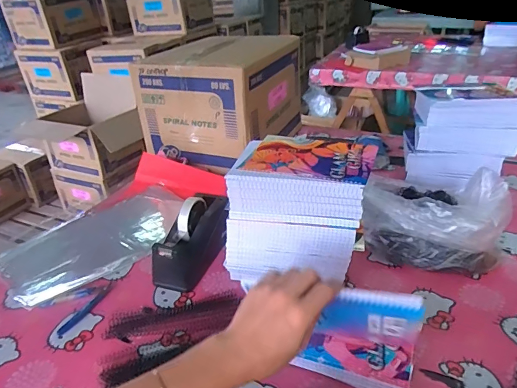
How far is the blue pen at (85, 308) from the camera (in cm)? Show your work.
Edges: (57, 335), (111, 285)
True size parallel to the image plane: about 12.5 cm
Size in pixels = sqrt((111 - 57)^2 + (335 - 285)^2) = 74 px
Focal length: about 400 px
Depth = focal length * true size / size in pixels = 400 * 12.5 / 74 = 67.6 cm
